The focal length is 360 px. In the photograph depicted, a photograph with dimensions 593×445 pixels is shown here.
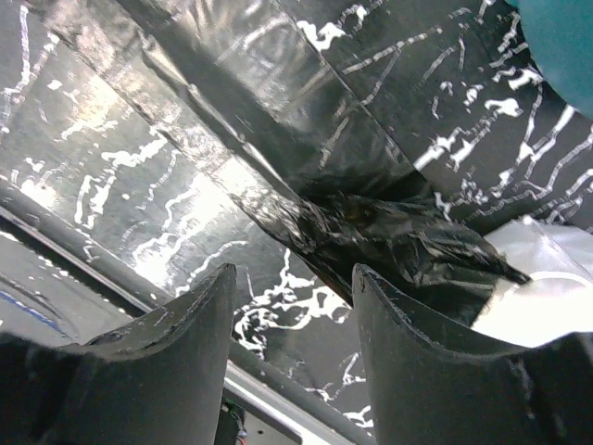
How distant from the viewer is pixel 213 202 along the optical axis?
277 millimetres

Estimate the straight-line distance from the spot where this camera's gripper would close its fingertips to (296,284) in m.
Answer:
0.158

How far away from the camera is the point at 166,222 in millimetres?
286

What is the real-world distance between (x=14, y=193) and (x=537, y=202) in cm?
40.0

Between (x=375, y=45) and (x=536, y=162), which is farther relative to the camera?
(x=536, y=162)

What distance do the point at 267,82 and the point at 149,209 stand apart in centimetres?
13.3

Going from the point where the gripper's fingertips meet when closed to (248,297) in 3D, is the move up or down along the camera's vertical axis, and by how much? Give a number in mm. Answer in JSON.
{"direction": "down", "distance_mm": 41}

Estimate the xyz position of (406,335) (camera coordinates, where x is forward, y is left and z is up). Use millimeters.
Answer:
(78, -23, -23)

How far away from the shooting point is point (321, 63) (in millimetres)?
232

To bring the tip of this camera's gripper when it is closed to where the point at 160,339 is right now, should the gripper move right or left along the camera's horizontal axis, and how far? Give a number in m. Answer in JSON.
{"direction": "left", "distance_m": 0.027}

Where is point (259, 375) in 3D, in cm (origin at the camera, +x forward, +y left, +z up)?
(36.2, 4.0, -14.9)

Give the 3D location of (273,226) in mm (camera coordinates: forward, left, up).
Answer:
(283, 20, 0)

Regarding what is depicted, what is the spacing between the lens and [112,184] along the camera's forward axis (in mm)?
274

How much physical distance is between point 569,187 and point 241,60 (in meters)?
0.247

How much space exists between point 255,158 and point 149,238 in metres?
0.112

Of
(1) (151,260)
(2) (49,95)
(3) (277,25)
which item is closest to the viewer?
(3) (277,25)

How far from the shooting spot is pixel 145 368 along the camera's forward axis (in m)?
0.058

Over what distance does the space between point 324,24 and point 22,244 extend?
294 millimetres

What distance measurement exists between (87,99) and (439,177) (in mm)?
253

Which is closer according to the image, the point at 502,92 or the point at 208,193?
the point at 502,92

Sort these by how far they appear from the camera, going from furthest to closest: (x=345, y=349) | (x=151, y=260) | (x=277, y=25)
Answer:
(x=345, y=349), (x=151, y=260), (x=277, y=25)

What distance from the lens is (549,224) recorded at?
0.261 meters

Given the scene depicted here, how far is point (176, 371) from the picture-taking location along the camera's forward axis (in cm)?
7.4

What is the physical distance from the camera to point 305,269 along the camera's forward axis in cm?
29.8

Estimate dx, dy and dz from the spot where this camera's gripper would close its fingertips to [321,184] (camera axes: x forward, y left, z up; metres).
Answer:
(0.117, -0.017, 0.050)

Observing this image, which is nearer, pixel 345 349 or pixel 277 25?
pixel 277 25

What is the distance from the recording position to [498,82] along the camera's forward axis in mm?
232
